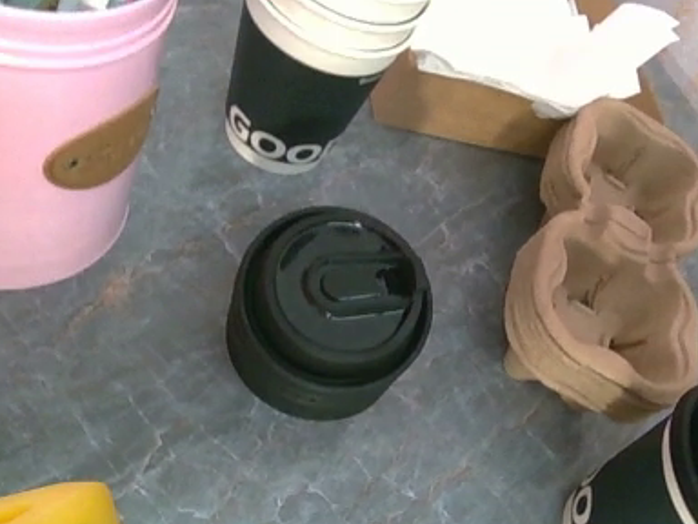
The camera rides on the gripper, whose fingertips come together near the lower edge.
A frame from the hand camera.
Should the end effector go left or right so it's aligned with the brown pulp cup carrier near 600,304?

Right, as far as I can tell.

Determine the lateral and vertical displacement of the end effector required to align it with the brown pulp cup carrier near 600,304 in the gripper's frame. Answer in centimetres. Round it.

Move 8 cm to the right and 14 cm down.

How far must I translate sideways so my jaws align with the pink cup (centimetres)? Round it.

Approximately 17 cm to the left.

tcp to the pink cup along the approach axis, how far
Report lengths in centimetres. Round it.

The pink cup: 17 cm.

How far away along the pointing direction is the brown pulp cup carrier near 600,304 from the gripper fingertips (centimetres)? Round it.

Roughly 31 cm.

